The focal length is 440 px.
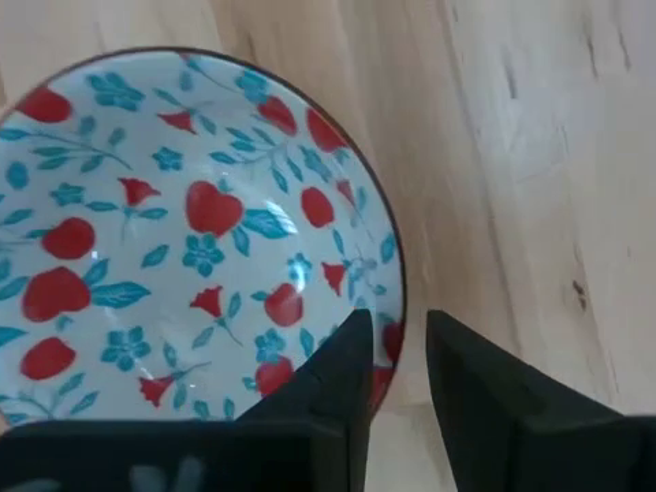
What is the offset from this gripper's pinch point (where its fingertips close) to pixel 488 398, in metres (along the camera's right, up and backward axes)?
(0.007, -0.004, 0.042)

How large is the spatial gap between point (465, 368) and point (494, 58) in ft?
0.38

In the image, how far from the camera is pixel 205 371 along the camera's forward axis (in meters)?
0.15

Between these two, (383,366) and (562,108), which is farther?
(562,108)

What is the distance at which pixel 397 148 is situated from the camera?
0.15 metres

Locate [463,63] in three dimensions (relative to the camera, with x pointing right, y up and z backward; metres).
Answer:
(0.046, 0.062, -0.148)

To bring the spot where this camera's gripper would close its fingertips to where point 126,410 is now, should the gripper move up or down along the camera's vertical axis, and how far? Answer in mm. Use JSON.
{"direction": "down", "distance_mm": 33}

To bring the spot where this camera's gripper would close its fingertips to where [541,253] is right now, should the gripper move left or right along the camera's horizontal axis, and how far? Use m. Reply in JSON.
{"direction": "right", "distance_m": 0.057}

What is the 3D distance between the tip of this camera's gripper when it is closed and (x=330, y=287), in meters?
0.04

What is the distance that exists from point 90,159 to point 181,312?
5.4 centimetres

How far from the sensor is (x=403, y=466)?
16.7 centimetres

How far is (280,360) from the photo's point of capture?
0.15m

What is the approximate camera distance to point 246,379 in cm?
14.9

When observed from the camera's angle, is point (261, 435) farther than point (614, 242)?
No

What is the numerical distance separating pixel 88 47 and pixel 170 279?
0.309 feet

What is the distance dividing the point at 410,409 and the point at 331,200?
0.286 feet

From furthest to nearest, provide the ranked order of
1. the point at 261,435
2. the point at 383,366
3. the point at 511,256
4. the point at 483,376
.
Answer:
the point at 511,256 → the point at 383,366 → the point at 483,376 → the point at 261,435

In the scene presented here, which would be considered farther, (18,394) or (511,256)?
(511,256)

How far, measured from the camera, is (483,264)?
0.504 ft

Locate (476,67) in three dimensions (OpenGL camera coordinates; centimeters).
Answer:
(5.0, 6.0, -14.7)

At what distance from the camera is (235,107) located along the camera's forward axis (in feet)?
0.40

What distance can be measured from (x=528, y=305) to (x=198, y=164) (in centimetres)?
12.0

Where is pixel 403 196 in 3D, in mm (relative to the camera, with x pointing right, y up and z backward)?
(27, 18, -156)

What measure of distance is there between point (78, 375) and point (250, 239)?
0.218 feet

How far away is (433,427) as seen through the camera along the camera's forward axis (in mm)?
163

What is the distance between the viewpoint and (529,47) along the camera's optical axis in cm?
14.3

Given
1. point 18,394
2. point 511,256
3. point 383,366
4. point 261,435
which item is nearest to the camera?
point 261,435
